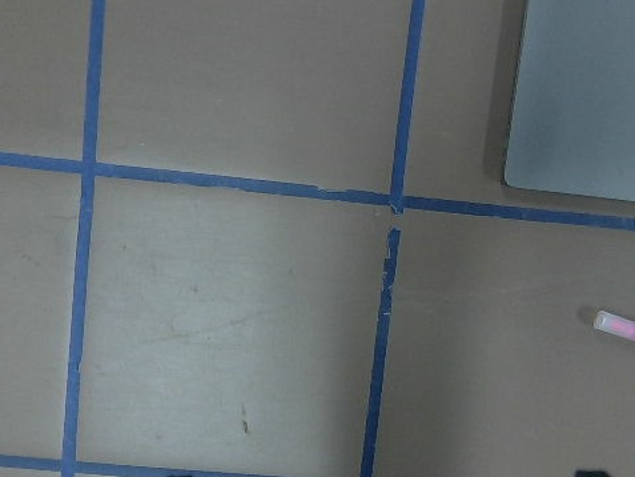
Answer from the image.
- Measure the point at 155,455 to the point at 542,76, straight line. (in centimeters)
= 42.7
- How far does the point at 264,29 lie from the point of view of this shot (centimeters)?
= 47.1
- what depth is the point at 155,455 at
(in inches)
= 19.7
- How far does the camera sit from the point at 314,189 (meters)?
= 0.480
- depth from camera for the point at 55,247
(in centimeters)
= 48.7
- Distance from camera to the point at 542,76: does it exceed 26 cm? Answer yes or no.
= yes
